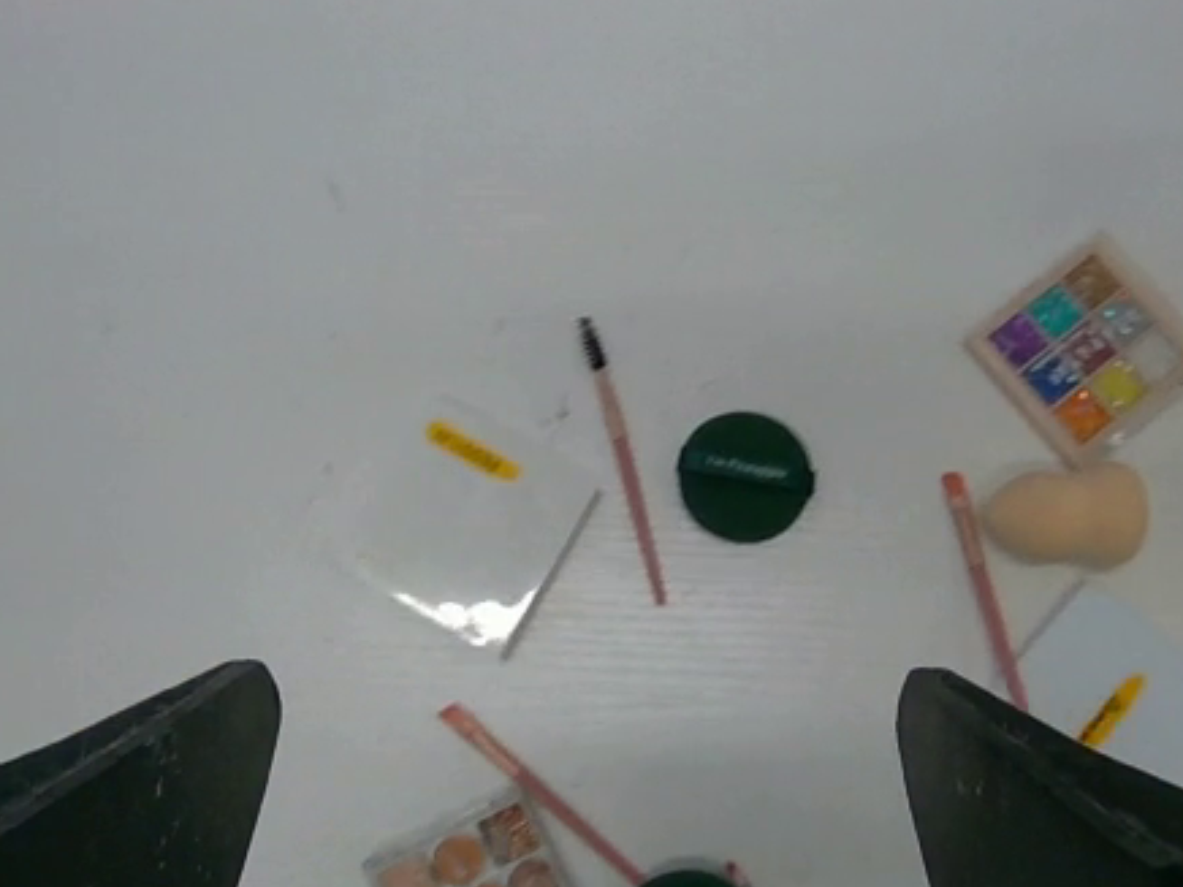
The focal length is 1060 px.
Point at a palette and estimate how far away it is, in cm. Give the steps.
Location: (1092, 351)
Opposite edges: (1036, 282), (1148, 422)
Span in pixels = √((1148 - 1036)² + (422 - 282)²) = 179 px
Physical span ≈ 7.0 cm
Distance = focal length × physical span / span in pixels = 1060 × 7.0 / 179 = 41.5 cm
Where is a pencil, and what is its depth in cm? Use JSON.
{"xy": [587, 329], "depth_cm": 42.3}
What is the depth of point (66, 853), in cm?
9.4
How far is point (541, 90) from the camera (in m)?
0.440
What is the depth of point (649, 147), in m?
0.435
